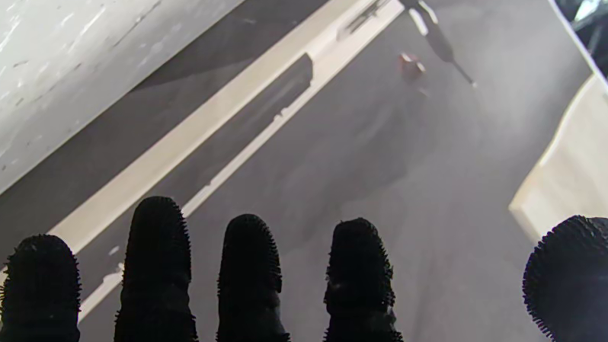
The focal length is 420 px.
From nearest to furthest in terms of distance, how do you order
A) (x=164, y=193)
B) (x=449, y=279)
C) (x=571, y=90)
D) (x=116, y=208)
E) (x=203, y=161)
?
(x=116, y=208) < (x=164, y=193) < (x=203, y=161) < (x=449, y=279) < (x=571, y=90)

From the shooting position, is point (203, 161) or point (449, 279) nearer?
point (203, 161)

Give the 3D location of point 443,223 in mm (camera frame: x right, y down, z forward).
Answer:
(241, 95, 768)

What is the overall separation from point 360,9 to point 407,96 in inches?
7.08

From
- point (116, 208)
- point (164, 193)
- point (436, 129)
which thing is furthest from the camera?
point (436, 129)

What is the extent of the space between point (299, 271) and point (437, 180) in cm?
32.9

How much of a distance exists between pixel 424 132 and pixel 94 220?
0.588m

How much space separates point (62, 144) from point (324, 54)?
45.2cm

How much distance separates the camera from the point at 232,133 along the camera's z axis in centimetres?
61.8

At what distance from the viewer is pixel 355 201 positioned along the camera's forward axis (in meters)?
0.693

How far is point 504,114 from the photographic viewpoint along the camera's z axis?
923mm

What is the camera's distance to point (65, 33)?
0.308 m

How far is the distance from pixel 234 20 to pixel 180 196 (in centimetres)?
30.3

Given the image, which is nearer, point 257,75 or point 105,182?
point 105,182

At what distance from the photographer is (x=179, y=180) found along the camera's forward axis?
0.556 metres

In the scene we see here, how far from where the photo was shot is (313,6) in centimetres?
76.2

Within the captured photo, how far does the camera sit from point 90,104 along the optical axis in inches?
18.17

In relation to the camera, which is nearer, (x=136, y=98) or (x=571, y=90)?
(x=136, y=98)

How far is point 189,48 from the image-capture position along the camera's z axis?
617 millimetres

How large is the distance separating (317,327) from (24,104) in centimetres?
46.8

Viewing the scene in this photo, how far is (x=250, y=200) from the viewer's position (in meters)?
0.603

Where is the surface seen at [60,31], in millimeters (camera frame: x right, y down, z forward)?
(-182, -104, 300)

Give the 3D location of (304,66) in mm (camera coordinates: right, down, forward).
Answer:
(-3, -171, 718)
